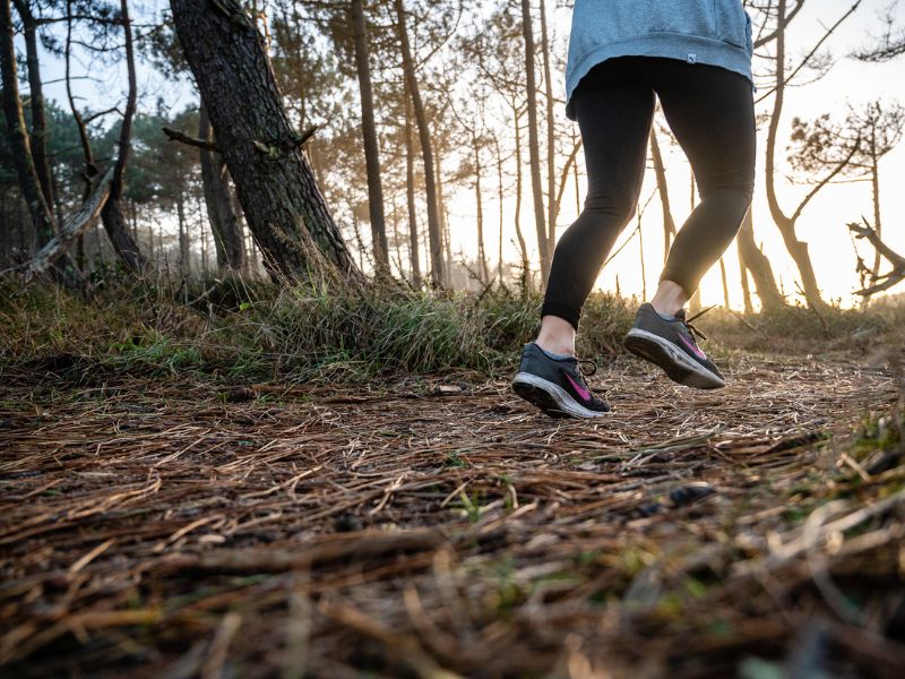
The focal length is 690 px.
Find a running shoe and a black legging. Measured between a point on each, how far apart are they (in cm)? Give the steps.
Running shoe: pixel (673, 349), depth ≈ 156.1 cm
Black legging: pixel (623, 161), depth ≈ 155.9 cm
Difference across the image ≈ 43.8 cm
Depth difference = 156.1 - 155.9 = 0.2 cm
Distance = √(difference across the image² + depth difference²) = √(43.8² + 0.2²) = 43.8 cm
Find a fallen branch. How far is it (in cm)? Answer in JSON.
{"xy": [311, 552], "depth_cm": 74.8}
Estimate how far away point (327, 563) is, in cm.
77.2
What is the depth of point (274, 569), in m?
0.750
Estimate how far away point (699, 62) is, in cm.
148.6
